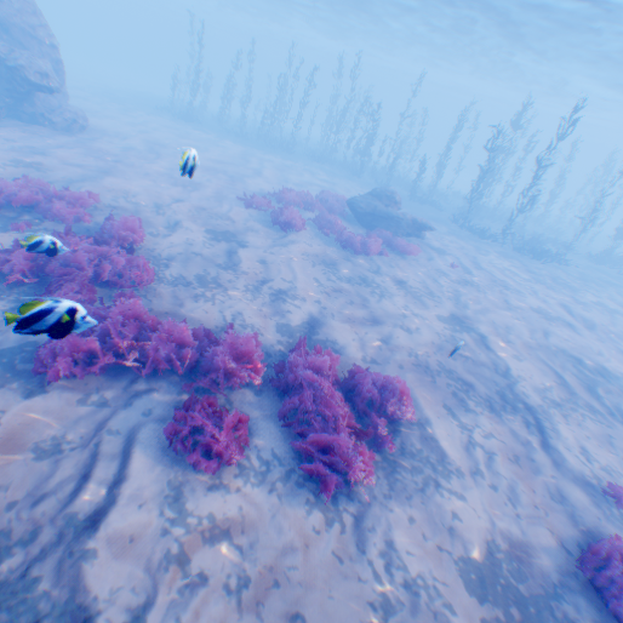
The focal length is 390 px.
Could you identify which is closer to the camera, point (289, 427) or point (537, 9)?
point (289, 427)

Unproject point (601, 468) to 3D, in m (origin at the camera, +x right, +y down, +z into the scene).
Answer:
(5.50, 2.94, 7.73)

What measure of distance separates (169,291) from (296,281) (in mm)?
3622

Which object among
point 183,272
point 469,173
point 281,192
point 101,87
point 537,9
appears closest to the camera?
point 183,272

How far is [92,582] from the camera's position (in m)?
3.91

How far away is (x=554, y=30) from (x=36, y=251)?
32812mm

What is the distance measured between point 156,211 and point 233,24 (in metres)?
78.1

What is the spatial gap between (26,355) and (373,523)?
569 centimetres

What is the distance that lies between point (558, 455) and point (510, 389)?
1.80 m

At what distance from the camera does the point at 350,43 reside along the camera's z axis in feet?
171

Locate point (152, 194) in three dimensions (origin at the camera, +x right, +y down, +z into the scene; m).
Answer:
(-5.87, -4.34, 13.85)

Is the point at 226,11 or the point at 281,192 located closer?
the point at 281,192

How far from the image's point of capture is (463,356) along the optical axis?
9.96 metres

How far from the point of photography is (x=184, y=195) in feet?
48.5

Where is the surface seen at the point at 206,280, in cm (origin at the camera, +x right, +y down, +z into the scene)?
(-262, -80, 958)

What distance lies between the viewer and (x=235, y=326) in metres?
8.25

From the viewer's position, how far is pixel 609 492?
7.13 meters

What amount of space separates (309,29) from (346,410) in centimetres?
6037

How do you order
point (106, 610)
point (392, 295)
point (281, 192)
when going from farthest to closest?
point (281, 192) → point (392, 295) → point (106, 610)

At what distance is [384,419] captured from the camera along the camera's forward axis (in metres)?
6.81

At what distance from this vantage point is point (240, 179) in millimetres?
19401

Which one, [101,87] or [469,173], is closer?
[101,87]

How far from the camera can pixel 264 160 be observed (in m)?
26.0
